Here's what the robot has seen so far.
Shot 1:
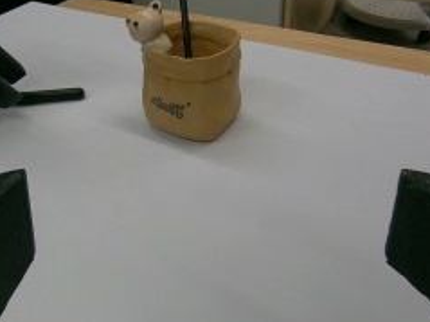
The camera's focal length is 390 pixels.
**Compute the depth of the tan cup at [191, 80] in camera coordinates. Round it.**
29 cm from the camera.

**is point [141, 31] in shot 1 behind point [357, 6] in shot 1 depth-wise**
No

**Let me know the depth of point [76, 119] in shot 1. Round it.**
Somewhere near 36 cm.

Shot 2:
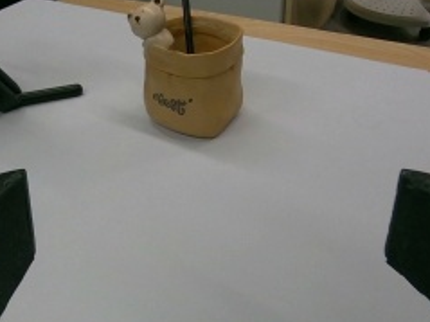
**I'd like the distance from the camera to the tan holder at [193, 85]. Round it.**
About 29 cm from the camera.

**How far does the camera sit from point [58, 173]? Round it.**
30 cm, roughly.

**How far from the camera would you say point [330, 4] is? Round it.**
Roughly 192 cm.

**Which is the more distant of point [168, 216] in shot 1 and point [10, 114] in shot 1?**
Point [10, 114] in shot 1 is further.

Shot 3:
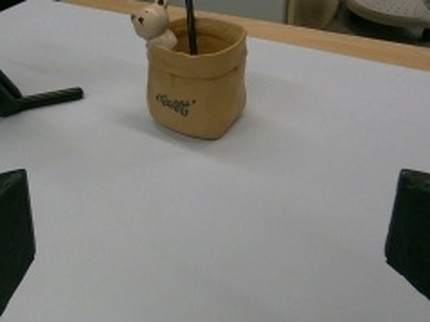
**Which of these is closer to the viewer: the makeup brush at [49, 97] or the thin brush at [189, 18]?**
That's the thin brush.

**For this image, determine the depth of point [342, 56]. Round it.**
I'd say 43 cm.

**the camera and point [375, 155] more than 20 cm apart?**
Yes

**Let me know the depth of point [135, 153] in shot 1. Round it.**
It's 32 cm away.

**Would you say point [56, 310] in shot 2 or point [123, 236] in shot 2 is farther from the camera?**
Looks like point [123, 236] in shot 2.

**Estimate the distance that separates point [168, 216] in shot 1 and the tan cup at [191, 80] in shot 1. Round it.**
Around 10 cm.

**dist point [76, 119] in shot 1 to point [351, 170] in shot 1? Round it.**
I'd say 25 cm.

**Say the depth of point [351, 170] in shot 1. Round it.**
The depth is 30 cm.

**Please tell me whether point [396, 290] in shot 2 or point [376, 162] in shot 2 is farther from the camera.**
Point [376, 162] in shot 2, by depth.

